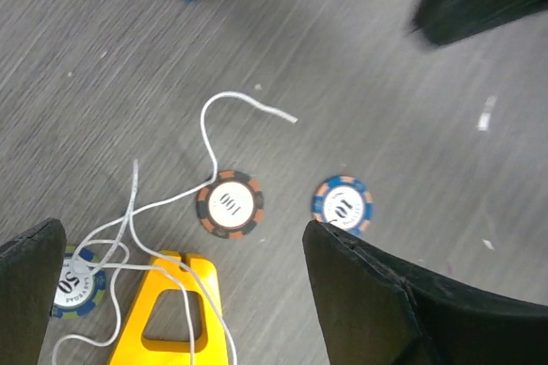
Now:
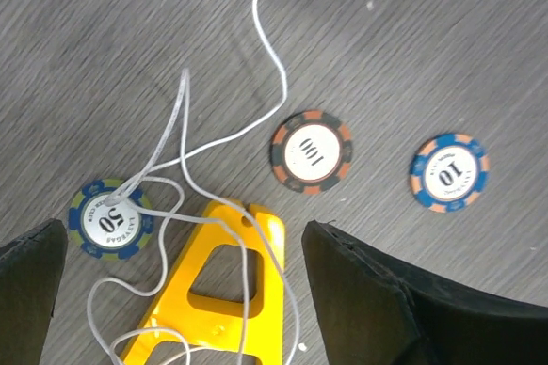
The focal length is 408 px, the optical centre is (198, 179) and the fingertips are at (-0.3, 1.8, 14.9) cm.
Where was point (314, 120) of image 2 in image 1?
[228, 178]
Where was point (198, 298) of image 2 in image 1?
[151, 342]
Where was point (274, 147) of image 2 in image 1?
[199, 203]
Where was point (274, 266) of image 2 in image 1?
[211, 306]
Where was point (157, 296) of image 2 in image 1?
[115, 343]
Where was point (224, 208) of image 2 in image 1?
[163, 259]
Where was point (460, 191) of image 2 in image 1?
[355, 221]
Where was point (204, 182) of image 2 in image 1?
[146, 239]
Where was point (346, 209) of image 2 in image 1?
[267, 247]
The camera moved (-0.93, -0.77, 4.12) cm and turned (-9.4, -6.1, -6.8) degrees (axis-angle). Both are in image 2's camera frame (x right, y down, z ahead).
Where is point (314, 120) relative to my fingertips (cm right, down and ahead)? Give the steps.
In image 1: (228, 178)
Lens distortion: small
Without the rotation = (228, 178) rotated by (9.4, 6.1, 6.8) degrees = (277, 116)
Parallax in x = 277 - 314 = -37 px
Pixels from centre = 277 - 198 = 79 px
Depth = (focal length * move right - pixels from centre * move ahead) / parallax = (408 * (-0.93) - 79 * 4.12) / (-37) = (-379.44 - 325.48) / (-37) = -704.92 / (-37) = 19.1 cm
Right of the camera = (x - centre x) * depth / focal length = (314 - 198) * 19.1 / 408 = 5.4 cm
Down from the camera = (y - centre y) * depth / focal length = (120 - 179) * 19.1 / 408 = -2.8 cm
From the fingertips = (right, down, depth) - fingertips = (5.4, -2.8, 19.1) - (-0.3, 1.8, 14.9) = (5.7, -4.6, 4.2) cm
Between the fingers? no
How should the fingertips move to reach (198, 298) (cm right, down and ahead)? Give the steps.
In image 1: (151, 342)
Lens distortion: small
Without the rotation = (151, 342) rotated by (9.4, 6.1, 6.8) degrees = (182, 264)
Parallax in y = 264 - 298 = -34 px
Pixels from centre = 264 - 179 = 85 px
Depth = (focal length * move down - pixels from centre * move ahead) / parallax = (408 * (-0.77) - 85 * 4.12) / (-34) = (-314.16 - 350.2) / (-34) = -664.36 / (-34) = 19.5 cm
Right of the camera = (x - centre x) * depth / focal length = (198 - 198) * 19.5 / 408 = 0.0 cm
Down from the camera = (y - centre y) * depth / focal length = (298 - 179) * 19.5 / 408 = 5.7 cm
From the fingertips = (right, down, depth) - fingertips = (0.0, 5.7, 19.5) - (-0.3, 1.8, 14.9) = (0.3, 3.9, 4.6) cm
Between the fingers? no
